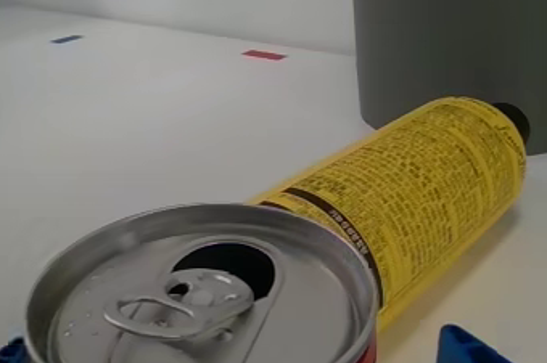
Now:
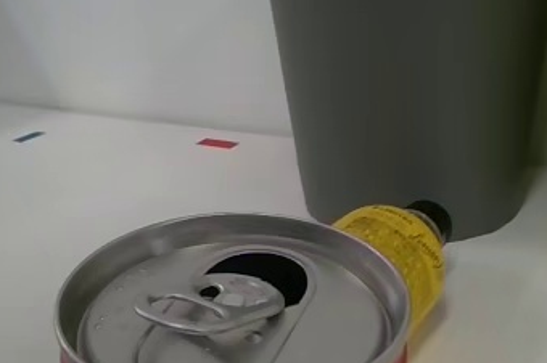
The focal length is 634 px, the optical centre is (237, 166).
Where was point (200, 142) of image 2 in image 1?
[244, 53]
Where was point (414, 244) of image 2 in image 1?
[500, 135]
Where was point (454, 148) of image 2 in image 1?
[537, 52]
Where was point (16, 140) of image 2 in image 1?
[53, 41]
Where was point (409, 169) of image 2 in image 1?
[484, 72]
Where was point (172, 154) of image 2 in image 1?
[216, 62]
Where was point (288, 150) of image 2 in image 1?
[339, 65]
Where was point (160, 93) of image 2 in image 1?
[204, 3]
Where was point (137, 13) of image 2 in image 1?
out of view
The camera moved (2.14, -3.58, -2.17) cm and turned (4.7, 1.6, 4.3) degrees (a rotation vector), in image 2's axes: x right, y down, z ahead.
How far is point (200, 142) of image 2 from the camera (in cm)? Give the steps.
Same point in image 1: (244, 53)
Lens distortion: small
Without the rotation = (244, 53) rotated by (-4.7, -1.6, -4.3) degrees = (220, 106)
Shift in y = 106 - 142 = -36 px
Pixels from centre = 106 - 166 = -60 px
Depth = (focal length * move down - pixels from centre * move ahead) / shift = (634 * (-3.58) - (-60) * (-2.17)) / (-36) = (-2269.72 - 130.2) / (-36) = -2399.92 / (-36) = 66.7 cm
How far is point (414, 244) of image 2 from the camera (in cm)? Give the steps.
Same point in image 1: (500, 135)
Lens distortion: small
Without the rotation = (500, 135) rotated by (-4.7, -1.6, -4.3) degrees = (478, 168)
Shift in y = 168 - 244 = -76 px
Pixels from centre = 168 - 166 = 2 px
Depth = (focal length * move down - pixels from centre * move ahead) / shift = (634 * (-3.58) - 2 * (-2.17)) / (-76) = (-2269.72 - (-4.34)) / (-76) = -2265.38 / (-76) = 29.8 cm
